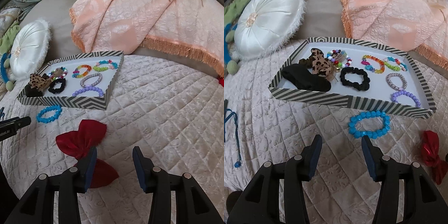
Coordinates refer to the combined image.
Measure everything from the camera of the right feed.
(1) The striped tray at (x=315, y=98): less than 10 inches from camera? Yes or no?
Solution: Yes
(2) Please compute the straight-line distance between the black scrunchie at (x=354, y=79) and the striped tray at (x=315, y=98). [inches] A rough figure will do.
Solution: As the crow flies, the black scrunchie at (x=354, y=79) to the striped tray at (x=315, y=98) is 4 inches.
(3) Where along the depth axis is the spot at pixel (x=425, y=164), counting from the camera, in inches? A rough figure will do.
Solution: From the viewpoint of this photo, the spot at pixel (x=425, y=164) is 5 inches away.
(4) How long would a straight line from the spot at pixel (x=293, y=79) to the spot at pixel (x=359, y=96) be, in inches? A rough figure will do.
Solution: The distance separating the spot at pixel (x=293, y=79) and the spot at pixel (x=359, y=96) is roughly 5 inches.
(5) What's the distance from my viewpoint to the spot at pixel (x=293, y=79), in inches? A rough figure will do.
Solution: Measured from the camera, the spot at pixel (x=293, y=79) is 7 inches away.
(6) Let me know the depth of the black scrunchie at (x=354, y=79). [inches] A rough figure will do.
Solution: The distance between the camera and the black scrunchie at (x=354, y=79) comes out to 8 inches.
(7) Distance, the spot at pixel (x=425, y=164) to the spot at pixel (x=329, y=73), in inches? A rough figure will do.
Solution: The segment joining the spot at pixel (x=425, y=164) and the spot at pixel (x=329, y=73) has a length of 10 inches.
(8) Tell me the distance from the viewpoint to the spot at pixel (x=359, y=96). [inches] A rough figure will do.
Solution: The distance between the lens and the spot at pixel (x=359, y=96) is 6 inches.
